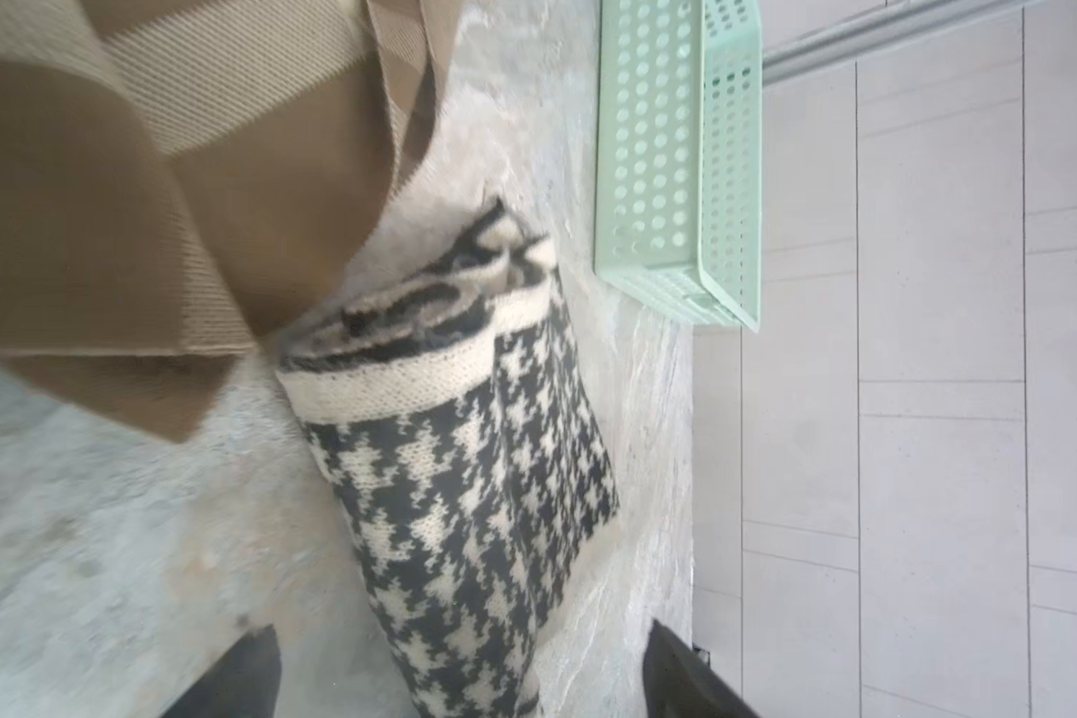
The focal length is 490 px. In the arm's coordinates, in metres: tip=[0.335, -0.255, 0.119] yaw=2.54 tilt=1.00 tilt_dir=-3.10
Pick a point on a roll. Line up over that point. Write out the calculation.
Roll: at (448, 498)
Spot straight below the gripper: (225, 533)
Gap right in the image ≈ 0.050 m
Gap up in the image ≈ 0.009 m
Image right, in the arm's axes = (cos(yaw), sin(yaw)) = (cos(2.54), sin(2.54)) = (-0.824, 0.566)
Image up, in the arm's axes = (-sin(yaw), cos(yaw)) = (-0.566, -0.824)
Move = gap right · image right + gap up · image up = 0.050 · (-0.824, 0.566) + 0.009 · (-0.566, -0.824) = (-0.046, 0.021) m
Target = tip + move = (0.335, -0.255) + (-0.046, 0.021) = (0.289, -0.234) m
Distance to move = √((-0.046)² + 0.021²) = 0.051 m
Lined up before moving (within 0.02 m)? 0.051 ≥ 0.02, so no
